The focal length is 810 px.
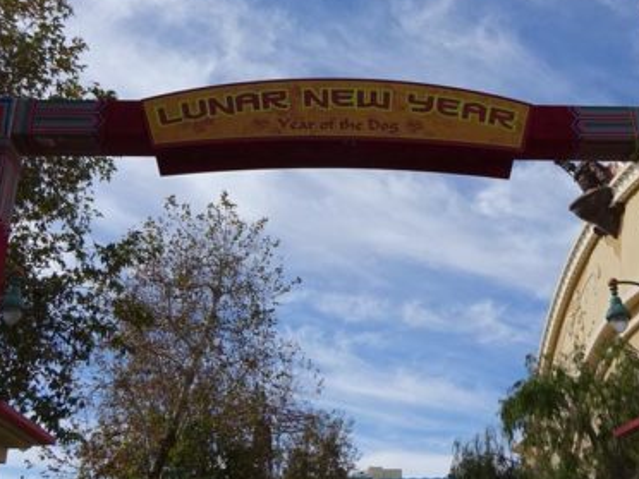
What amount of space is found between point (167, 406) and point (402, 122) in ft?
42.1

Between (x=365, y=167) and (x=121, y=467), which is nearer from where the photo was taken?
(x=365, y=167)

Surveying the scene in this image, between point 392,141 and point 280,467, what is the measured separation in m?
22.4

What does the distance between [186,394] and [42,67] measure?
9011mm

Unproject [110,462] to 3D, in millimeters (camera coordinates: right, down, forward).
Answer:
(-5073, 5430, 19566)

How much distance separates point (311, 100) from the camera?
9963mm

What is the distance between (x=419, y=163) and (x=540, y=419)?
8.44 meters

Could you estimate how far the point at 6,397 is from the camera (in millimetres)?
14593

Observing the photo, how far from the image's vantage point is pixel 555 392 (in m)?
16.3

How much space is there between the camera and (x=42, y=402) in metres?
14.8

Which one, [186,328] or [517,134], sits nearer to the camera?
[517,134]

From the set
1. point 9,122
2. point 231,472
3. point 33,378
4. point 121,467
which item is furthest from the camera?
point 231,472

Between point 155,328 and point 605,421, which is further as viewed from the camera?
point 155,328

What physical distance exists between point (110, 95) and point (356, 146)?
7.39 m

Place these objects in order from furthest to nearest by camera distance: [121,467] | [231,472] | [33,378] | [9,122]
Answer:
[231,472] → [121,467] → [33,378] → [9,122]

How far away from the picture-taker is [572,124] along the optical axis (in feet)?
32.5

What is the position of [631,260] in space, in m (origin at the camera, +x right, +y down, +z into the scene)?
(8.38, 0.56, 21.72)

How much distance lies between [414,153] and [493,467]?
2346cm

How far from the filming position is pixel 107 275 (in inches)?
609

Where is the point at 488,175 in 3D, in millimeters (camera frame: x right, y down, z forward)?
(2162, -811, 10352)

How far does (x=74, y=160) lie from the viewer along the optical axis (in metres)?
15.6

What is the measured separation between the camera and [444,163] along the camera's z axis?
33.8 feet

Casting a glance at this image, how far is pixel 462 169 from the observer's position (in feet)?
33.9
